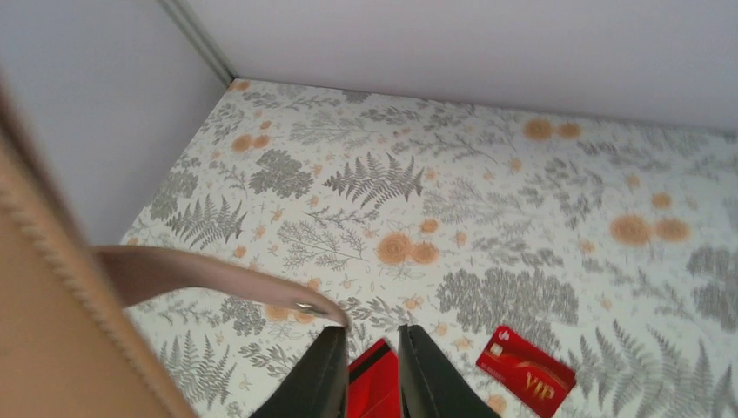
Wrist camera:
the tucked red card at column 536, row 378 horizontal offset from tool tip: Right by 16.4 cm.
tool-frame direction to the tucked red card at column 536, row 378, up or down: Down.
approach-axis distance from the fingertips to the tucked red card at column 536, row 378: 20.6 cm.
